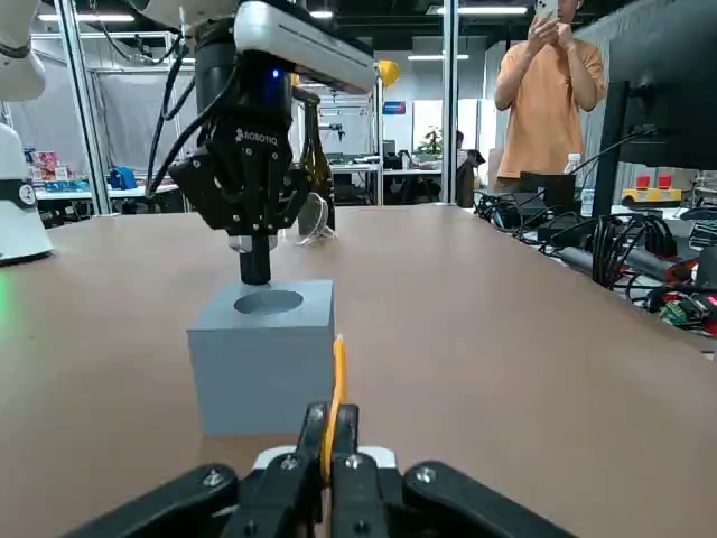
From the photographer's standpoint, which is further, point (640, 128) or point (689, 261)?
point (640, 128)

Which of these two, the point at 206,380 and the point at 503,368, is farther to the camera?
the point at 503,368

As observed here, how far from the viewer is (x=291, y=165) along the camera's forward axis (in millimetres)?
373

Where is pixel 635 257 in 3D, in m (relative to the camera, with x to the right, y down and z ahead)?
(0.438, -0.022, 0.684)

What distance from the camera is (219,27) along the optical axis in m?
0.303

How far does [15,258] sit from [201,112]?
702 millimetres

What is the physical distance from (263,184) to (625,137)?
101.4cm

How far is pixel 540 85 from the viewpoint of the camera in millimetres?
1889

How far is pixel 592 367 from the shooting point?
0.374 m

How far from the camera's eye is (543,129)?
6.332 feet

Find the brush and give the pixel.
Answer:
[335, 392]

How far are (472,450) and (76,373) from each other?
0.342 metres

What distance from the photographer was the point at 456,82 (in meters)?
1.348

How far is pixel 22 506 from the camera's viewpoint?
24.0cm

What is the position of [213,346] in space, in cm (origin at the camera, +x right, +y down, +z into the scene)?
(-9.1, 4.7, 26.9)

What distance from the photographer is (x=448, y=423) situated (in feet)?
0.990

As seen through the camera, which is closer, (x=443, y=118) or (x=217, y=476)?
(x=217, y=476)

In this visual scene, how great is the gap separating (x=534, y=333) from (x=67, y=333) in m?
0.502
